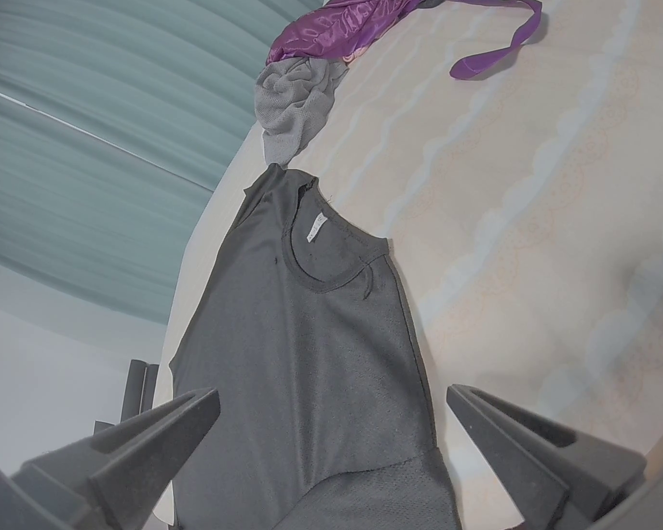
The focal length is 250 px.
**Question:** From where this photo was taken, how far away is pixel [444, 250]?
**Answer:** Roughly 14.2 centimetres.

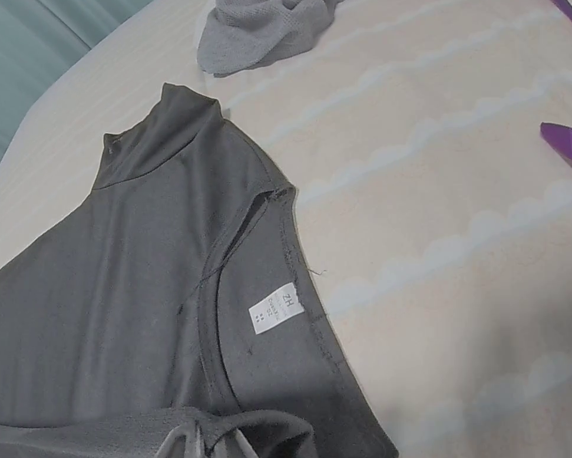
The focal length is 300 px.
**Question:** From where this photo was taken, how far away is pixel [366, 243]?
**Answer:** Roughly 18.4 centimetres.

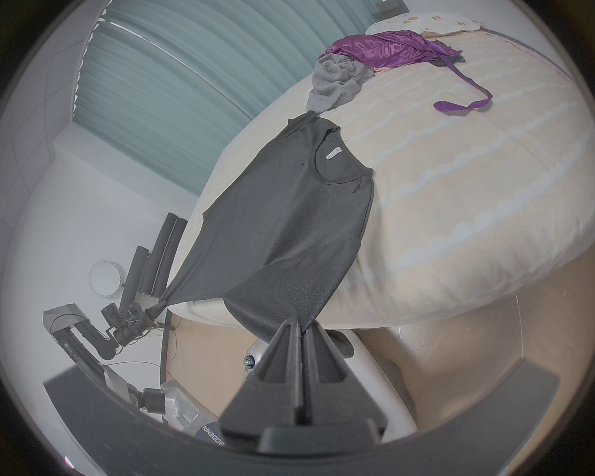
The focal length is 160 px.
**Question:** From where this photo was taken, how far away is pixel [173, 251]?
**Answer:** Roughly 188.1 centimetres.

